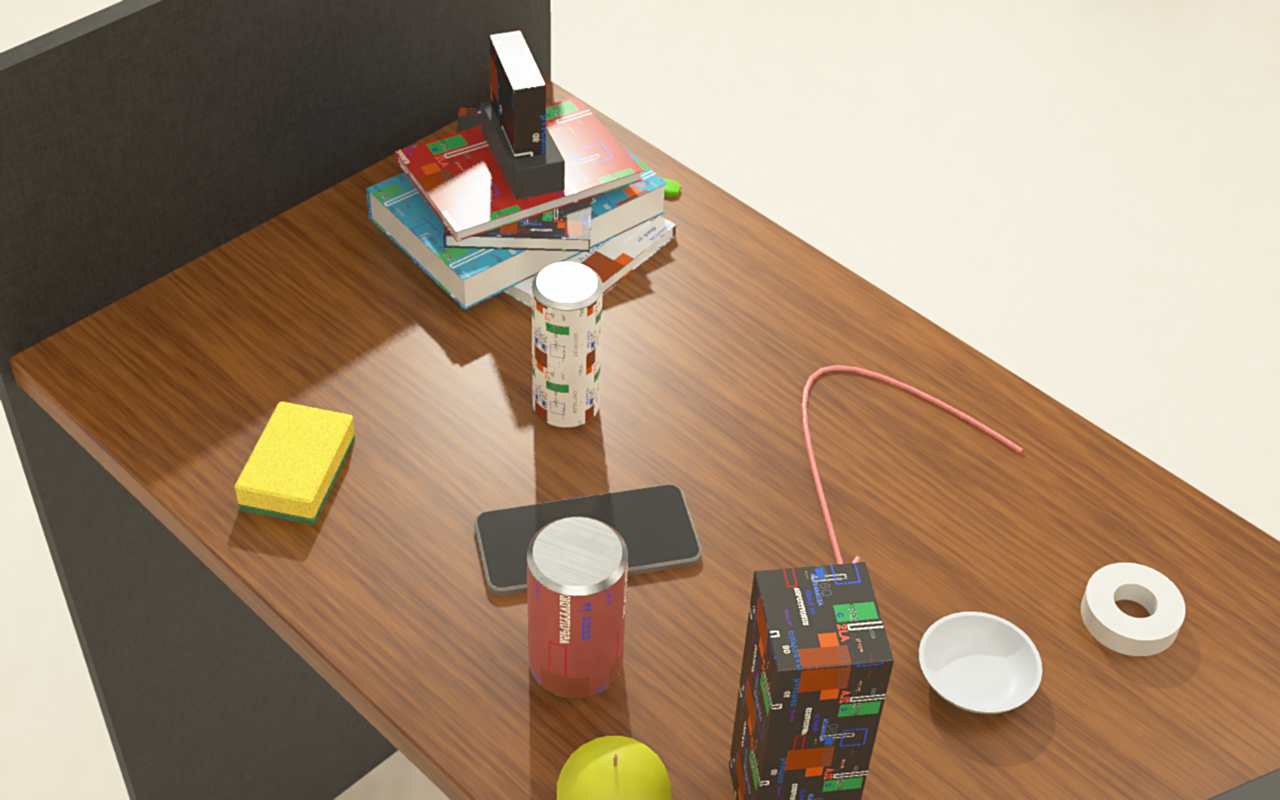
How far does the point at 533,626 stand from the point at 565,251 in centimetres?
43.2

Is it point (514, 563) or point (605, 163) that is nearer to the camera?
point (514, 563)

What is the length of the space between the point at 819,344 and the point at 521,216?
0.272m

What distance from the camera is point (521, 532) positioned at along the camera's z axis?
1.282 meters

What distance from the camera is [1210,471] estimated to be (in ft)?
8.619

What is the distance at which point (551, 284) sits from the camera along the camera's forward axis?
1.288 metres

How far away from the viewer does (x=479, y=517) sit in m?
1.291

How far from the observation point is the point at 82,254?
4.593ft

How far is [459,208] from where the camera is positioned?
144.4 centimetres

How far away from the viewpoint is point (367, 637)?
1.220 metres

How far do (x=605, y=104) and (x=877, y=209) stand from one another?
56.1 cm

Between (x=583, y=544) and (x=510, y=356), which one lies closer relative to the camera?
(x=583, y=544)

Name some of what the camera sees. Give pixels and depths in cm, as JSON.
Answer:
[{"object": "box", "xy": [809, 685], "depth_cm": 97.6}, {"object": "phone", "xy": [630, 512], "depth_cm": 130.0}]

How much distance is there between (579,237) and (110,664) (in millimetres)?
672

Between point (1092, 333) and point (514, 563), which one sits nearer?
point (514, 563)

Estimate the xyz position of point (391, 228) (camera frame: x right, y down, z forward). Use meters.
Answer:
(-0.215, -0.148, 1.497)

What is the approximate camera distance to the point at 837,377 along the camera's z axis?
1422 mm

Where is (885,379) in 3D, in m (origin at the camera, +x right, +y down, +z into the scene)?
(0.201, -0.017, 1.417)
